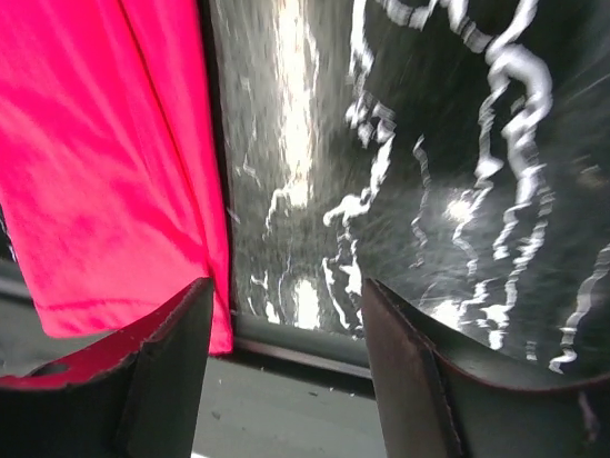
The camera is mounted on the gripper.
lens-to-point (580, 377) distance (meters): 0.198
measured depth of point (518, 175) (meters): 0.163
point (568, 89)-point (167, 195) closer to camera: point (568, 89)
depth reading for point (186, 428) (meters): 0.110
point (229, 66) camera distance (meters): 0.178
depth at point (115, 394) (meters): 0.066
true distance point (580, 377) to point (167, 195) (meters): 0.211
